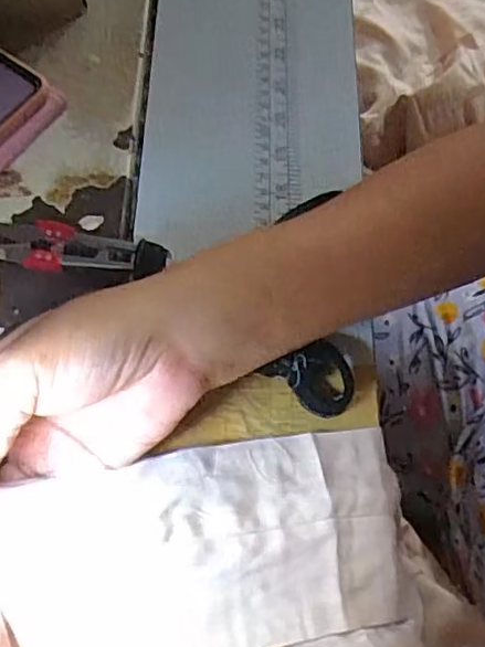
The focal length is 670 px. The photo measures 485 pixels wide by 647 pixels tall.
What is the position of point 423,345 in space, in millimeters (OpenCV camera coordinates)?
(123, 14, 452)

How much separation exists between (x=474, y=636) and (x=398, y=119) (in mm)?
405

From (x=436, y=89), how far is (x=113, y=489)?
425 mm

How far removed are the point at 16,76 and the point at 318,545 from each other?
29.0 cm

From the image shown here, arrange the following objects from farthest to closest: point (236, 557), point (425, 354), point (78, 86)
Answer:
point (425, 354), point (78, 86), point (236, 557)

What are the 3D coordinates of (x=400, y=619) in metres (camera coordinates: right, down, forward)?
(0.068, 0.127, 0.292)

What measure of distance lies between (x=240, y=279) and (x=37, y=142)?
180 mm

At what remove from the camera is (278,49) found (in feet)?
1.343

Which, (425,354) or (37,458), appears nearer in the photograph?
(37,458)

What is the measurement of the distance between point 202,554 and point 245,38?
0.308 m

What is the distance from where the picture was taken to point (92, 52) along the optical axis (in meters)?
0.402

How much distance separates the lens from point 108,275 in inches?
13.38

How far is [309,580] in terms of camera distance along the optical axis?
274mm

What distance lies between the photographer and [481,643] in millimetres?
361

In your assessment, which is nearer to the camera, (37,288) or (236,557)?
(236,557)

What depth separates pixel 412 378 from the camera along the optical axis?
45.2 cm

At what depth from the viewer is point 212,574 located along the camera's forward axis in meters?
0.259

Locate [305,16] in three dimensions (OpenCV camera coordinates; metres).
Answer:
(0.041, -0.200, 0.427)

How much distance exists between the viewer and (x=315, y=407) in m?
0.317

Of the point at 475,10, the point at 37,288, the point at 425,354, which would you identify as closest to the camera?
the point at 37,288

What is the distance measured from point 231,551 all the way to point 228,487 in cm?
2.6

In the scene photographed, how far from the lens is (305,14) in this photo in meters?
0.428

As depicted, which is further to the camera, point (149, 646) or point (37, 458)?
point (37, 458)
